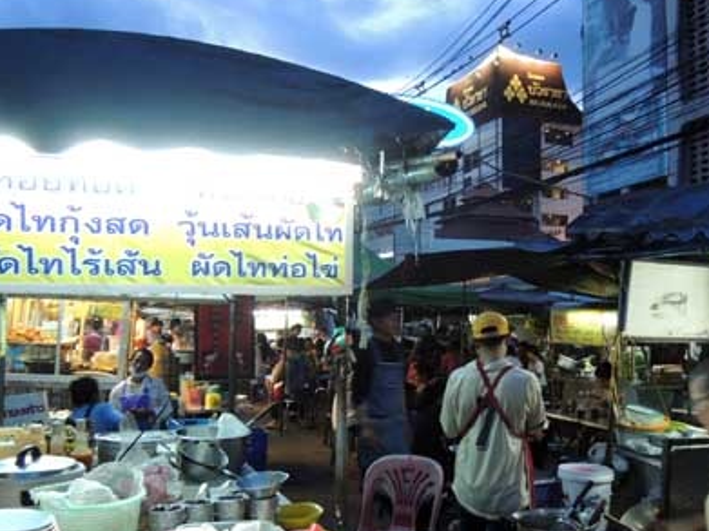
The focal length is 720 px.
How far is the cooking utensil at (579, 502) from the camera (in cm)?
389.4
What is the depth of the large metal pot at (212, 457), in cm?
364.5
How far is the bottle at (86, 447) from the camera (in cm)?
497.1
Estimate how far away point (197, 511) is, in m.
2.982
